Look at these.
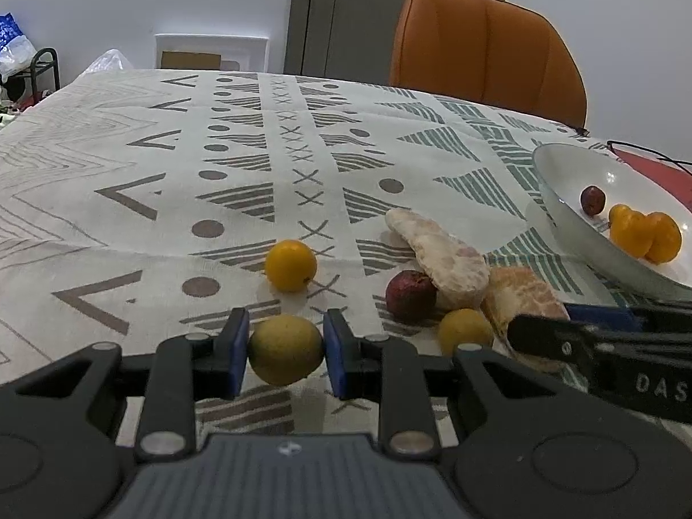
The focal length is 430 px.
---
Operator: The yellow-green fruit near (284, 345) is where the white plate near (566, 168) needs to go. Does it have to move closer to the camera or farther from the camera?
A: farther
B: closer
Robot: B
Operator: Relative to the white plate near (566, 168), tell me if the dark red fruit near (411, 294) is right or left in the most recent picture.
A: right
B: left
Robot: B
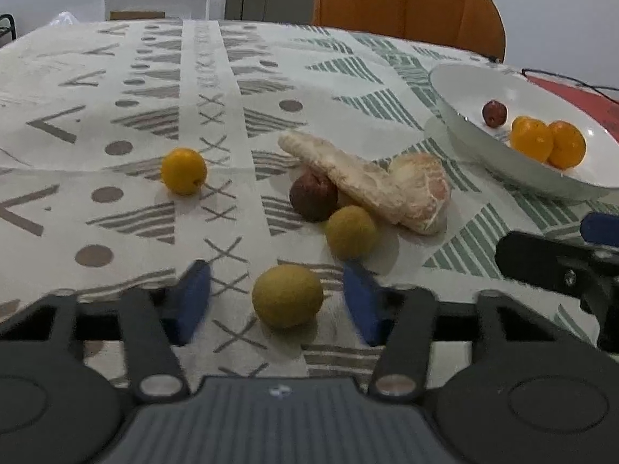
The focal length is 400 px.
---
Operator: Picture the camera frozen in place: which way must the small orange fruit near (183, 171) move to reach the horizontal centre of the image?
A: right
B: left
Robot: A
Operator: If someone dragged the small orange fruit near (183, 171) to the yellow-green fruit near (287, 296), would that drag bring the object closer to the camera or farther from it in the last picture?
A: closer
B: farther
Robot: A
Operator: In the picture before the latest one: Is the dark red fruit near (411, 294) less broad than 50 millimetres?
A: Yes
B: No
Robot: A
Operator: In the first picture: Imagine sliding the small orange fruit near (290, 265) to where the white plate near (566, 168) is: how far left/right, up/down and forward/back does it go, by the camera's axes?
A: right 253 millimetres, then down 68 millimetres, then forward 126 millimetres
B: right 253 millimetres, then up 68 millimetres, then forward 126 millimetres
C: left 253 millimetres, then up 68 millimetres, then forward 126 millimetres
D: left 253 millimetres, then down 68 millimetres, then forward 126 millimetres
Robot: B
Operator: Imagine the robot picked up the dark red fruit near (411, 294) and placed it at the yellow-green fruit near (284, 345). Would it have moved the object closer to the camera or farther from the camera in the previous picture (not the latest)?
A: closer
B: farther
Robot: A
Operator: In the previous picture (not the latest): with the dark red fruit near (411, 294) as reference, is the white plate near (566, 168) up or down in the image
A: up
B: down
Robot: A
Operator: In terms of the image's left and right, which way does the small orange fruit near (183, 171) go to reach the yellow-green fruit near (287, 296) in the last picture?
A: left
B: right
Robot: B
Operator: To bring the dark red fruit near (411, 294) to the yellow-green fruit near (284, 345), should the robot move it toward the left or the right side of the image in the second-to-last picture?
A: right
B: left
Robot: B
